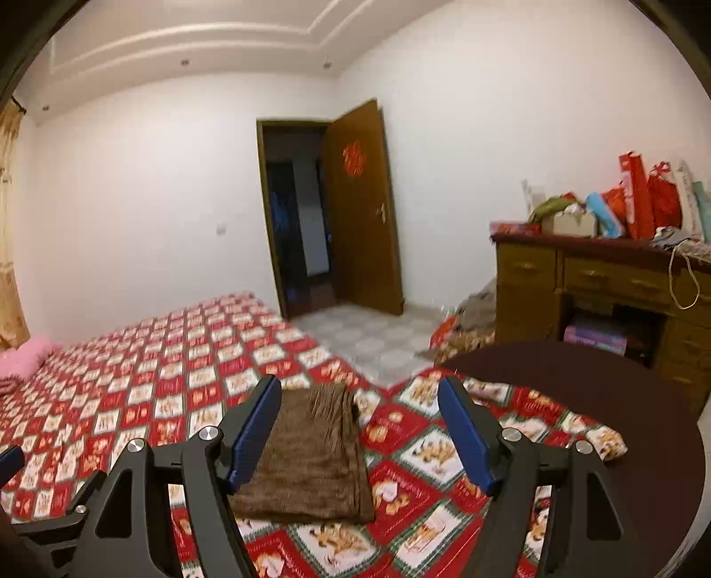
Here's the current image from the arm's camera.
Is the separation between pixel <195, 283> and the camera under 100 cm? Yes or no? No.
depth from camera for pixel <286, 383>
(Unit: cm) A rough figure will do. About 56 cm.
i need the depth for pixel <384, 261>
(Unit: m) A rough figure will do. About 2.42 m.
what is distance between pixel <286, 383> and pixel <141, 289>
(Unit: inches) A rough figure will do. About 78 in.
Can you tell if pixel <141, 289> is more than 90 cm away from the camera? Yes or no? Yes.
